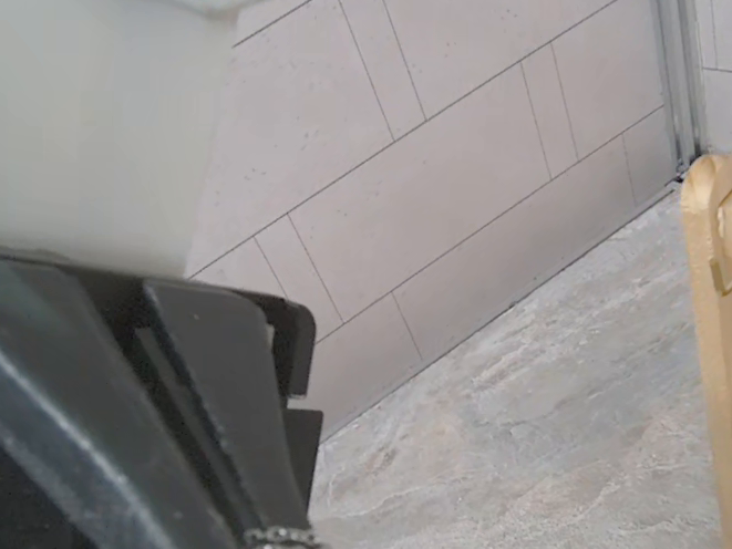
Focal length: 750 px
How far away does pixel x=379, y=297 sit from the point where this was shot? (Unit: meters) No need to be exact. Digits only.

0.80

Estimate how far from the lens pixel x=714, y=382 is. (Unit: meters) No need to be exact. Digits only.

0.31

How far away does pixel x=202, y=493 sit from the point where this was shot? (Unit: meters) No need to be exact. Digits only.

0.08

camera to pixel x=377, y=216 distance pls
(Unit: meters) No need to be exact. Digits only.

0.77

